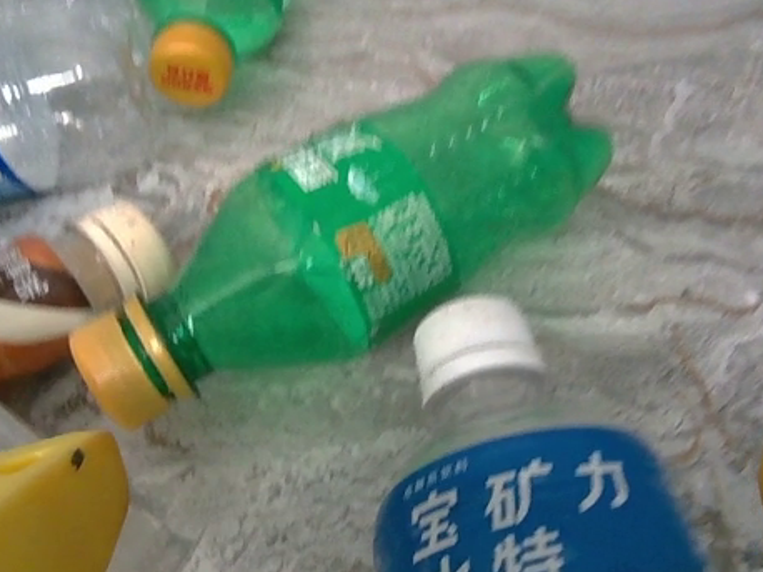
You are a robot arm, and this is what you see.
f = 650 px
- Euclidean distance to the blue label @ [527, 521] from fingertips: 2.6cm
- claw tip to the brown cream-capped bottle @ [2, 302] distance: 14.2cm
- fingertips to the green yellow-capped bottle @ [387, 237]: 8.0cm
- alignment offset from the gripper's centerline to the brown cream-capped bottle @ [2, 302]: 11.7cm to the left, 2.3cm down
